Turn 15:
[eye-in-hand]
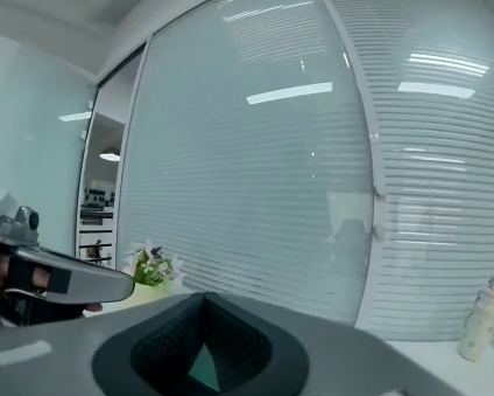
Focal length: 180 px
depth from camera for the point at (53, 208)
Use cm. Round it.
94 cm from the camera.

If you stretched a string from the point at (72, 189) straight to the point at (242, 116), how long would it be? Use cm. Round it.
167 cm

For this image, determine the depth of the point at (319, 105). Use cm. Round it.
The camera is 51 cm from the point at (319, 105).

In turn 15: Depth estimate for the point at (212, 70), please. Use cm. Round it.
Roughly 67 cm from the viewpoint.

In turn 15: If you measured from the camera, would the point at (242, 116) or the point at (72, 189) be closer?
Pretty sure it's the point at (242, 116).

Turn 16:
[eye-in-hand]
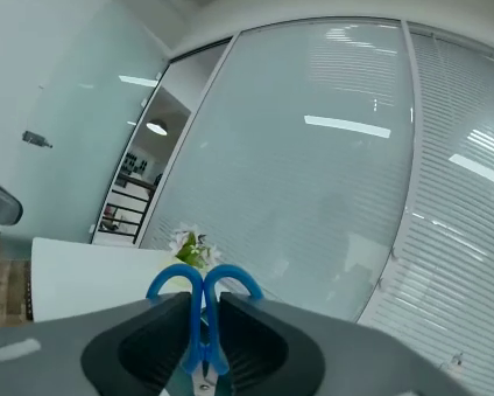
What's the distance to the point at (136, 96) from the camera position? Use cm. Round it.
That's 139 cm.

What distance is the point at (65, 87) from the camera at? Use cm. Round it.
Maybe 78 cm.

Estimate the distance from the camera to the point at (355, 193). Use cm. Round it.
Estimated at 58 cm.

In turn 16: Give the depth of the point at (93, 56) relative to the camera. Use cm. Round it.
It's 88 cm away.

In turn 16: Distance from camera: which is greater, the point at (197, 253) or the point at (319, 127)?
I'd go with the point at (319, 127).

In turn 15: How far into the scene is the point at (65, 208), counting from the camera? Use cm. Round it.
About 106 cm.

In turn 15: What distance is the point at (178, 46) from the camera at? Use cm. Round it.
Around 80 cm.

